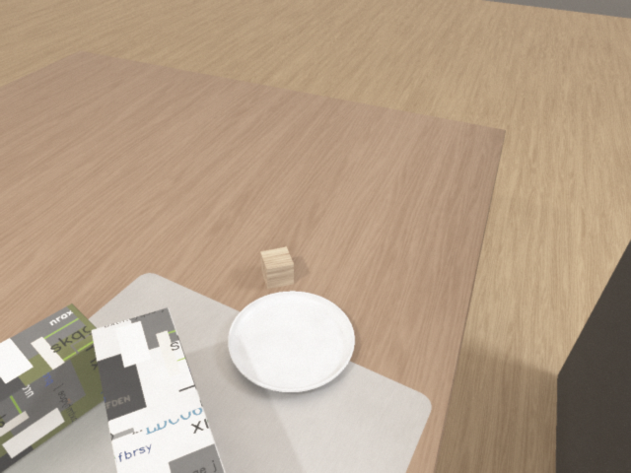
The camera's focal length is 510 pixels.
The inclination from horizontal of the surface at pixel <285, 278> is 90°.
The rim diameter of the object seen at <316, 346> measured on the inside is 14 centimetres.
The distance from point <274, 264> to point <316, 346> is 12 centimetres.
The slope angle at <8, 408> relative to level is 90°.
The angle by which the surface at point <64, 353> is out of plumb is 89°.
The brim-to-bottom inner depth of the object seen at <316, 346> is 1 centimetre.
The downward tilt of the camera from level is 39°.
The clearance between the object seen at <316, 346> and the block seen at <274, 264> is 2 centimetres.
